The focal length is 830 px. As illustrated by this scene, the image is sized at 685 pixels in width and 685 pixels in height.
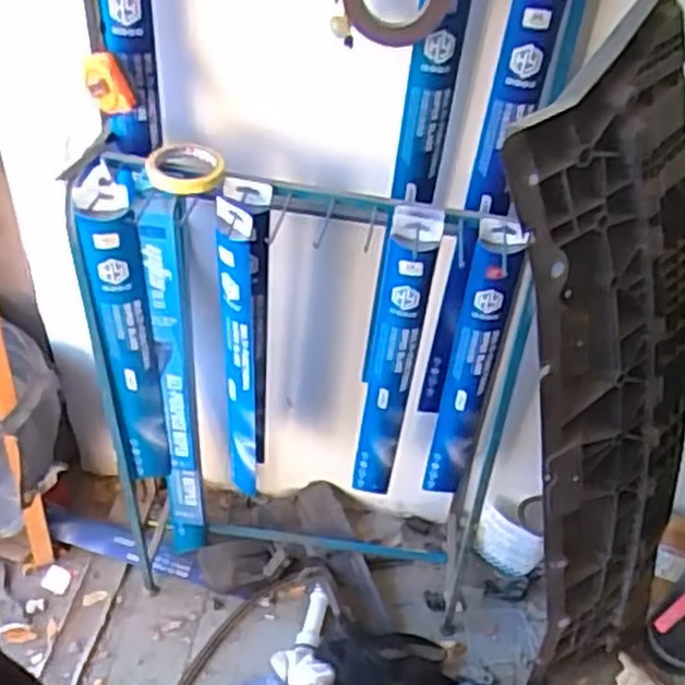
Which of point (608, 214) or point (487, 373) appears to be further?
point (487, 373)

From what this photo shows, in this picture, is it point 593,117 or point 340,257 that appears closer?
point 593,117

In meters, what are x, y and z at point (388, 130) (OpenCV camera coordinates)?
(0.063, -0.280, 1.153)

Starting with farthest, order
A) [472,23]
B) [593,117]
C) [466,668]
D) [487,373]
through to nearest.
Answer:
[466,668] > [487,373] > [472,23] > [593,117]

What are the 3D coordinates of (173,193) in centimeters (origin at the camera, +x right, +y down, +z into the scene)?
(-20.7, -18.0, 105.9)

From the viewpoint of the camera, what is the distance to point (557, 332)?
3.474 feet

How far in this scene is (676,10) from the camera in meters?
0.962

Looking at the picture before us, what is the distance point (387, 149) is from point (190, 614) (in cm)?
92.6

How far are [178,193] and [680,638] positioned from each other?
46.01 inches

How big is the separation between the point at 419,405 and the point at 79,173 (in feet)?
2.227

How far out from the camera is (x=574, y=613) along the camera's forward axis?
4.446ft

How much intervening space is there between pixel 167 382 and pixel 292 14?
21.29 inches

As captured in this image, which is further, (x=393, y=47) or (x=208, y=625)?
(x=208, y=625)

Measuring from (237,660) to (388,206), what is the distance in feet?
2.917

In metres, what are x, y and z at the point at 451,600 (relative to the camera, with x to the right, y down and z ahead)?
(0.212, 0.503, 1.566)

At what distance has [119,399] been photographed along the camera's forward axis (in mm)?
1266

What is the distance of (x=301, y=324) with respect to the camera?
1.419 meters

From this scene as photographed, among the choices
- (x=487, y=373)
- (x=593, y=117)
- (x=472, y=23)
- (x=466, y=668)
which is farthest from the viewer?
(x=466, y=668)

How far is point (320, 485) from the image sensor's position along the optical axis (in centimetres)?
167.0

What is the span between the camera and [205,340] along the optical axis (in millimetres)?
1472

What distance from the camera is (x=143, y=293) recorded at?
112.8 centimetres

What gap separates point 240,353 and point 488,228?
376 mm

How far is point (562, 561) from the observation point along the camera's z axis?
1.276 meters
